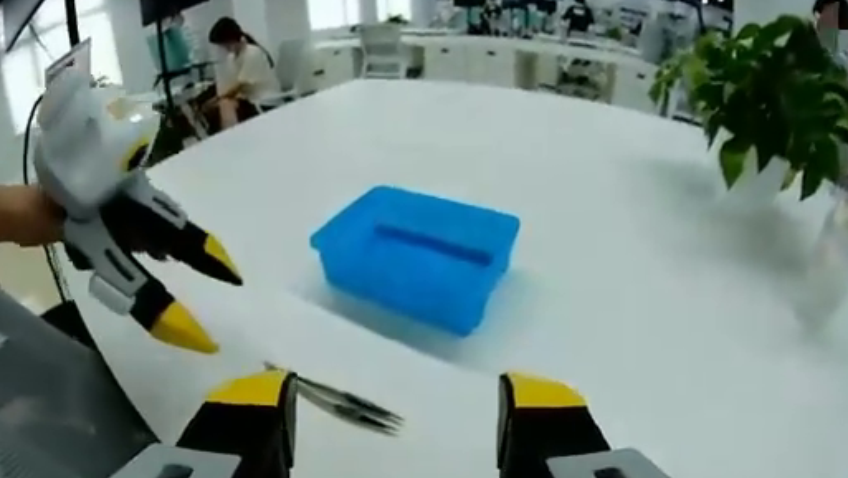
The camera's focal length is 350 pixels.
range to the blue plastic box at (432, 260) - 35.6 cm
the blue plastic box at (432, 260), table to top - 5.3 cm
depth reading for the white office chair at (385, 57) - 295.0 cm
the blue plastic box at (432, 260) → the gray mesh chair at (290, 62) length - 237.8 cm
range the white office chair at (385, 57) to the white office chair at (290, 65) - 98.6 cm
